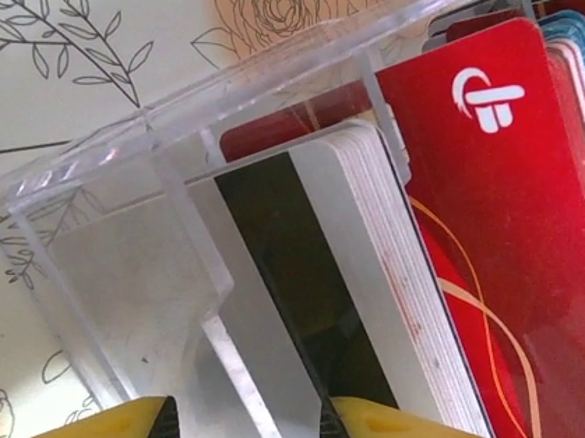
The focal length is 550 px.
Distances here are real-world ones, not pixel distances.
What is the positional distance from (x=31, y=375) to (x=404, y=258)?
0.241 feet

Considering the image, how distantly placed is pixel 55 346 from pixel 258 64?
2.96 inches

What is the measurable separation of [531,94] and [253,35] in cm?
6.9

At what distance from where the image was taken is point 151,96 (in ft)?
0.376

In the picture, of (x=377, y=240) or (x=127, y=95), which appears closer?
(x=377, y=240)

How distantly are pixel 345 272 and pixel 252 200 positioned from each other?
18 mm

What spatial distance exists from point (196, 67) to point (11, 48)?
3.9 centimetres

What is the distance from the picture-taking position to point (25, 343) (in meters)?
0.100

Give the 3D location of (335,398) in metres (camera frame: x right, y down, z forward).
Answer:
(0.007, 0.029, 0.087)

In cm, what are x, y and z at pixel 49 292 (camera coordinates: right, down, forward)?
(-4.8, 1.4, 10.3)

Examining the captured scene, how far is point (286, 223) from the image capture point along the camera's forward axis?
0.082 metres

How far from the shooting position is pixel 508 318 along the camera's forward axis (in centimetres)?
9.9

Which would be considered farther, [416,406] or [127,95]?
[127,95]

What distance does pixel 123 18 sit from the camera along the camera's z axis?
0.362 ft

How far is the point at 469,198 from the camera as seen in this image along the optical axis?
92 mm

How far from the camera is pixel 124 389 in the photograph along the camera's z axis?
0.112 metres

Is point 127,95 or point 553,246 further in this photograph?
point 127,95

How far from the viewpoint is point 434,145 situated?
0.090 meters

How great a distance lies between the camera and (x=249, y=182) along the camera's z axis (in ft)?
0.266

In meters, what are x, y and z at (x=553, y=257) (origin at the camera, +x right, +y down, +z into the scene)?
(0.042, 0.006, 0.092)

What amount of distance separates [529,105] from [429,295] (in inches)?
1.26
